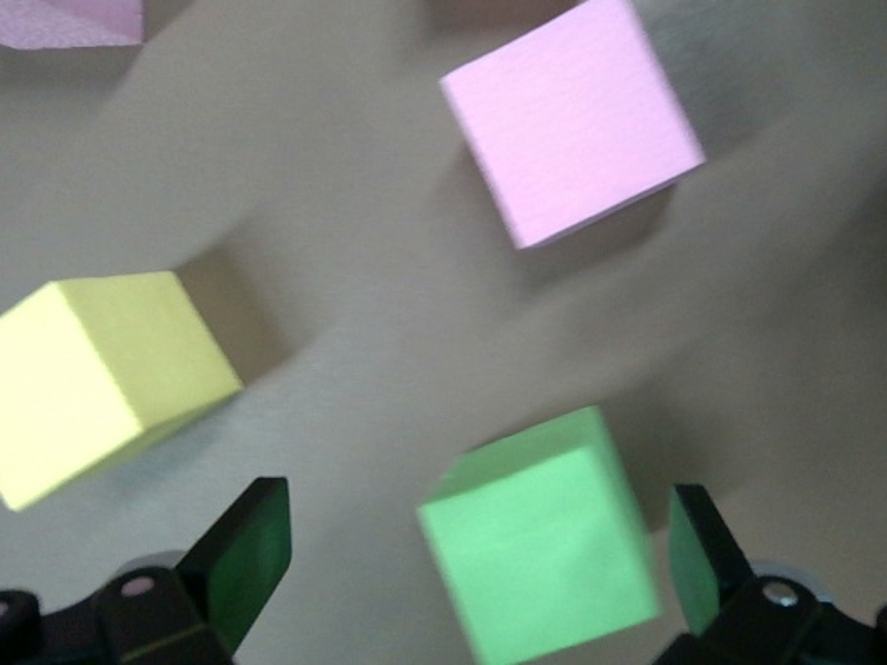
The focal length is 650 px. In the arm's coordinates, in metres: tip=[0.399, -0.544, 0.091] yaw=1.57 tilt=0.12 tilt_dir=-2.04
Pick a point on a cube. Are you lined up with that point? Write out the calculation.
Cube: pixel (533, 523)
Spot straight below the gripper: (522, 414)
Error right in the image ~ 0.009 m
Error up in the image ~ -0.020 m
Image right, in the arm's axes = (cos(yaw), sin(yaw)) = (cos(1.57), sin(1.57)) = (0.001, 1.000)
Image up, in the arm's axes = (-sin(yaw), cos(yaw)) = (-1.000, 0.001)
Move = error right * image right + error up * image up = 0.009 * (0.001, 1.000) + (-0.020) * (-1.000, 0.001) = (0.020, 0.009) m
Target = tip + move = (0.399, -0.544) + (0.020, 0.009) = (0.419, -0.535) m
Length of the move = sqrt(0.020**2 + 0.009**2) = 0.022 m
Lined up (within 0.02 m)? 0.022 >= 0.02, so no
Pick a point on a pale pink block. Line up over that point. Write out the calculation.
Pale pink block: pixel (577, 129)
Spot straight below the gripper: (522, 414)
Error right in the image ~ 0.025 m
Error up in the image ~ 0.104 m
Image right, in the arm's axes = (cos(yaw), sin(yaw)) = (cos(1.57), sin(1.57)) = (0.001, 1.000)
Image up, in the arm's axes = (-sin(yaw), cos(yaw)) = (-1.000, 0.001)
Move = error right * image right + error up * image up = 0.025 * (0.001, 1.000) + 0.104 * (-1.000, 0.001) = (-0.104, 0.025) m
Target = tip + move = (0.399, -0.544) + (-0.104, 0.025) = (0.295, -0.519) m
Length of the move = sqrt((-0.104)**2 + 0.025**2) = 0.107 m
Lined up before the move (within 0.02 m)? 0.107 >= 0.02, so no
